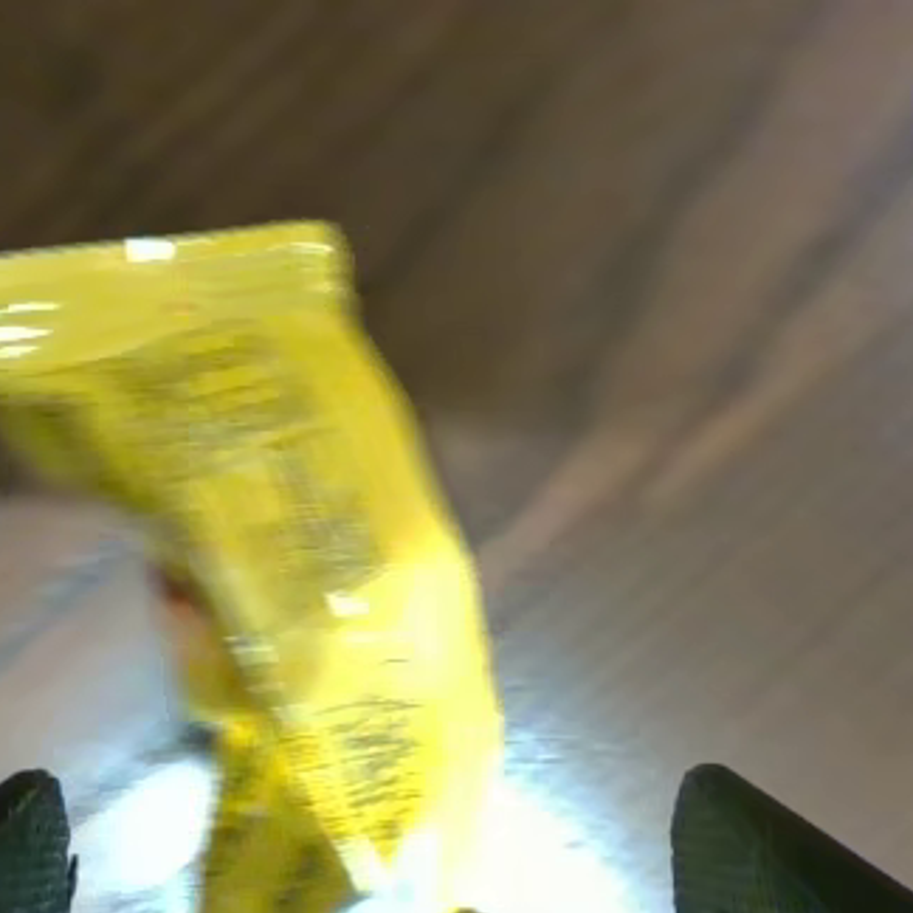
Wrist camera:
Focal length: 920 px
remaining TCP advance to the yellow wrapper at pixel (x=164, y=364):
2.9 cm
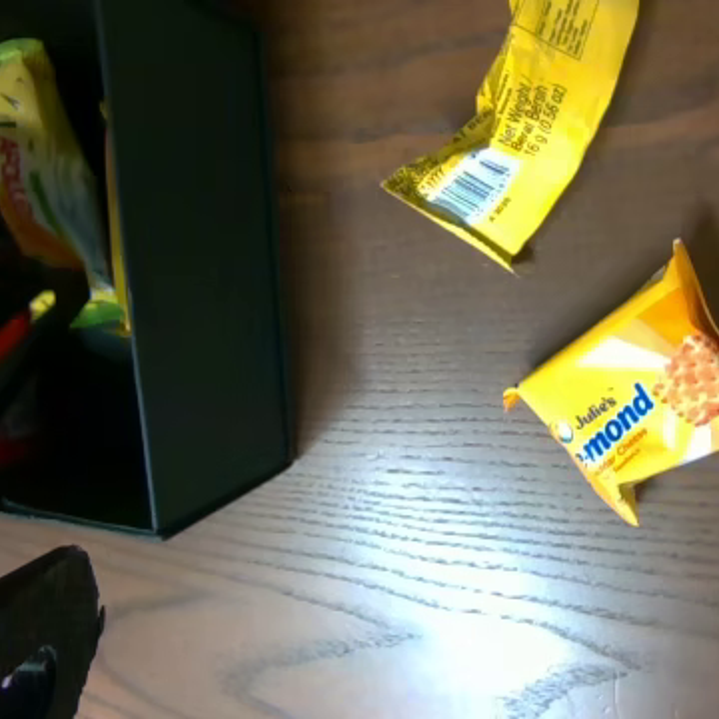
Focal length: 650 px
remaining TCP advance to the yellow packet at pixel (x=484, y=186):
12.8 cm
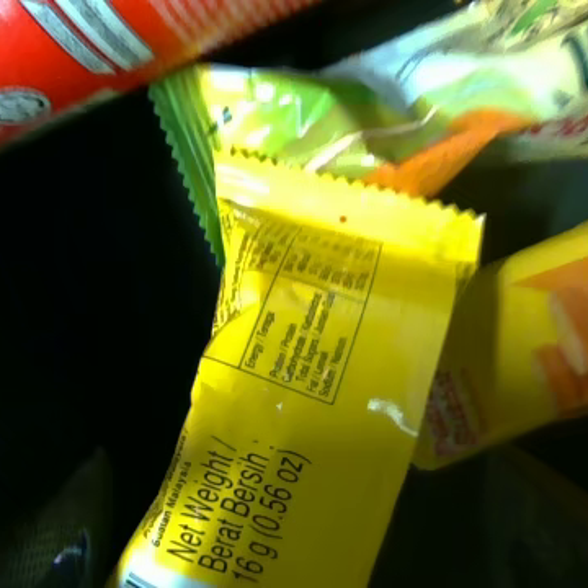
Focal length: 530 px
remaining TCP advance to the yellow packet at pixel (x=351, y=255):
1.9 cm
